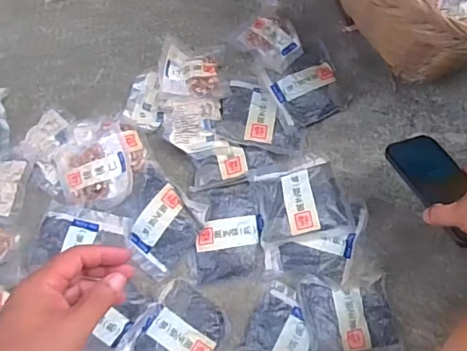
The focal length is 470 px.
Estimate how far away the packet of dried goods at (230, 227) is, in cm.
72.5
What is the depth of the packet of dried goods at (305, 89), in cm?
79.9
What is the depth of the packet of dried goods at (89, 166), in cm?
74.8
